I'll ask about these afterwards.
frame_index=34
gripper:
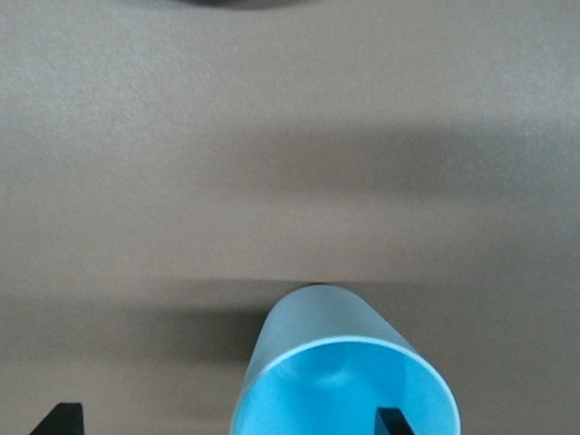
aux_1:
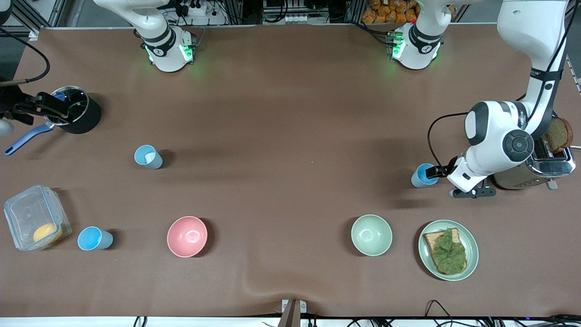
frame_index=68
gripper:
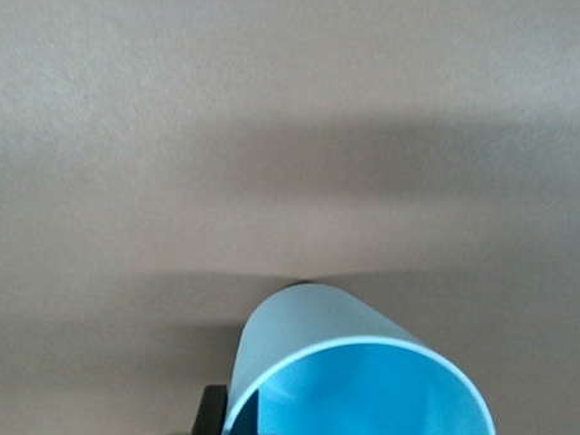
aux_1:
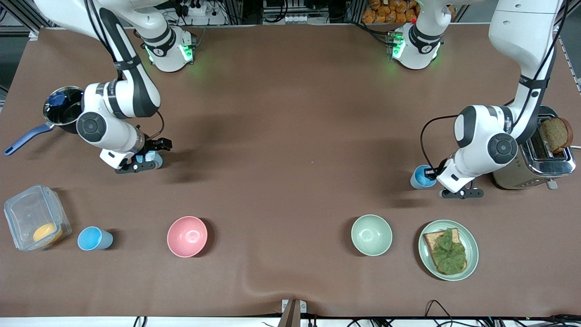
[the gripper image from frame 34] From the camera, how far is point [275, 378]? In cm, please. It's roughly 24.0 cm from the lens.
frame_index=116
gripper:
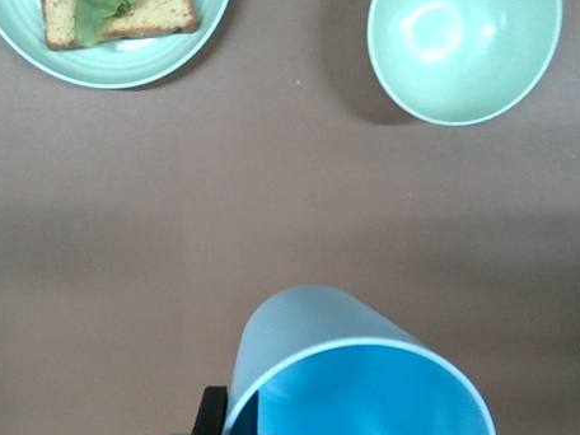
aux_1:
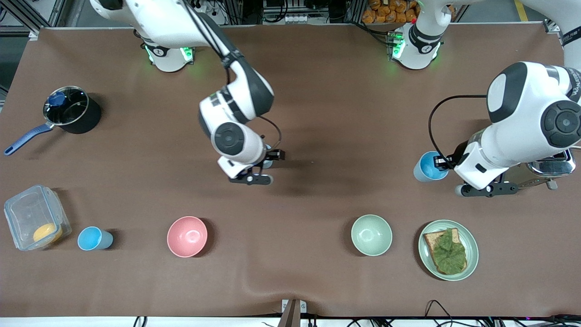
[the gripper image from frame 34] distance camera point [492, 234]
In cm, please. Its depth is about 23.7 cm.
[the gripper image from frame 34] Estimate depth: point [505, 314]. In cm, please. I'd say 24.5 cm.
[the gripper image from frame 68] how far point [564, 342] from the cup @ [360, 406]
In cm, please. 9.9 cm
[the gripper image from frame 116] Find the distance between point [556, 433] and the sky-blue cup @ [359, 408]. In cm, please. Around 42.7 cm.
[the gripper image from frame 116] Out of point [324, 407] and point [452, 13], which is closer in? Point [324, 407], by the look of it.
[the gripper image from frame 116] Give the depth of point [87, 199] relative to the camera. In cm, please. 42.1 cm or so.
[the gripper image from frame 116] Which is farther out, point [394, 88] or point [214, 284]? That's point [214, 284].
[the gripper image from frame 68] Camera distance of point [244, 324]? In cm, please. 21.1 cm.
